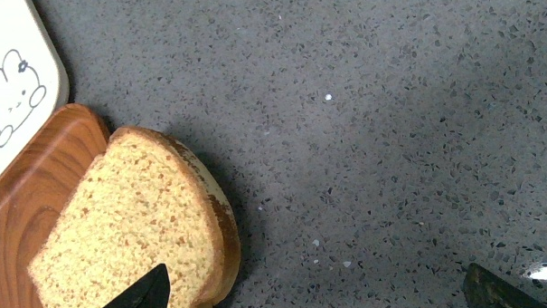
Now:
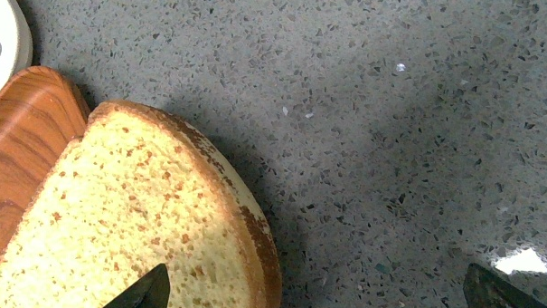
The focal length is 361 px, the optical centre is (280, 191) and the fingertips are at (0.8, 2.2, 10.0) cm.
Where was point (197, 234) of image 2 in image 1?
[180, 215]
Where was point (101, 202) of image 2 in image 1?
[117, 197]
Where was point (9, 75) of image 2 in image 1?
[51, 110]
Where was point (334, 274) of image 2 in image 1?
[284, 248]
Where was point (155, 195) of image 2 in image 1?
[153, 190]
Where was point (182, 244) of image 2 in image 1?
[170, 222]
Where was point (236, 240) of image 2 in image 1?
[205, 216]
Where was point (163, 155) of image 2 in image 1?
[159, 162]
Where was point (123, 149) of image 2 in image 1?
[132, 159]
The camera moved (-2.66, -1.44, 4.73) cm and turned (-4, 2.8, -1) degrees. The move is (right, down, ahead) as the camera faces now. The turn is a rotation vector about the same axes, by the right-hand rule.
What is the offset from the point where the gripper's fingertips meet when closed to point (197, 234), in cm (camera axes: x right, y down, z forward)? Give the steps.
Match in image 1: (180, 215)
Lens distortion: small
Without the rotation = (180, 215) rotated by (4, -2.8, 1) degrees = (161, 188)
Shift in y = 188 - 234 = -46 px
Pixels from centre = 188 - 191 = -3 px
Depth = (focal length * move down - pixels from centre * move ahead) / shift = (361 * (-1.44) - (-3) * 4.73) / (-46) = (-519.84 - (-14.19)) / (-46) = -505.65 / (-46) = 11.0 cm
Right of the camera = (x - centre x) * depth / focal length = (197 - 280) * 11.0 / 361 = -2.5 cm
Down from the camera = (y - centre y) * depth / focal length = (234 - 191) * 11.0 / 361 = 1.3 cm
Offset = (right, down, depth) - fingertips = (-2.5, 1.3, 11.0) - (0.8, 2.2, 10.0) = (-3.3, -0.9, 1.0) cm
Would closing now pinch that exact spot? maybe
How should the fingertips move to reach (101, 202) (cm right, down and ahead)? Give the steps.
Match in image 1: (117, 197)
Lens distortion: small
Without the rotation = (117, 197) rotated by (4, -2.8, 1) degrees = (95, 169)
Shift in y = 169 - 202 = -33 px
Pixels from centre = 169 - 191 = -22 px
Depth = (focal length * move down - pixels from centre * move ahead) / shift = (361 * (-1.44) - (-22) * 4.73) / (-33) = (-519.84 - (-104.06)) / (-33) = -415.78 / (-33) = 12.6 cm
Right of the camera = (x - centre x) * depth / focal length = (101 - 280) * 12.6 / 361 = -6.2 cm
Down from the camera = (y - centre y) * depth / focal length = (202 - 191) * 12.6 / 361 = 0.4 cm
Offset = (right, down, depth) - fingertips = (-6.2, 0.4, 12.6) - (0.8, 2.2, 10.0) = (-7.0, -1.8, 2.6) cm
Would closing now pinch that exact spot? no
